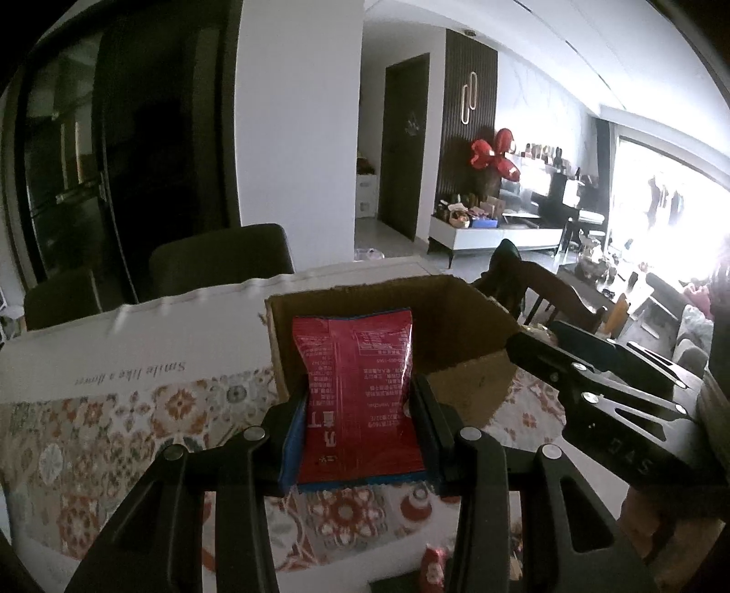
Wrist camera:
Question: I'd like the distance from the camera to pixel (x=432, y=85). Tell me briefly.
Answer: From where the picture was taken, pixel (x=432, y=85) is about 1940 millimeters away.

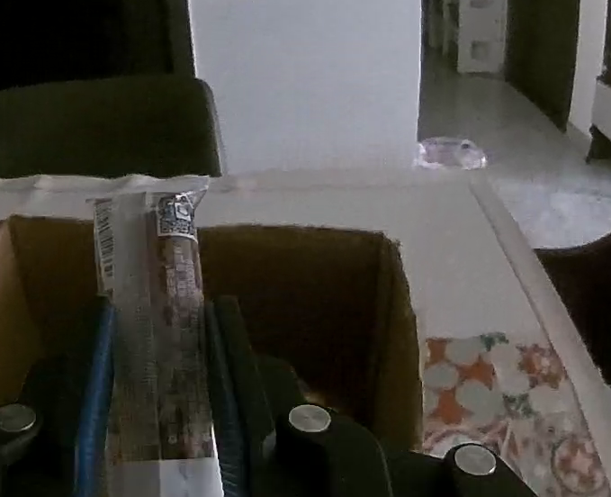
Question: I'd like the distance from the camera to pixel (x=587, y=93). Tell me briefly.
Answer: From where the picture was taken, pixel (x=587, y=93) is about 2353 millimeters away.

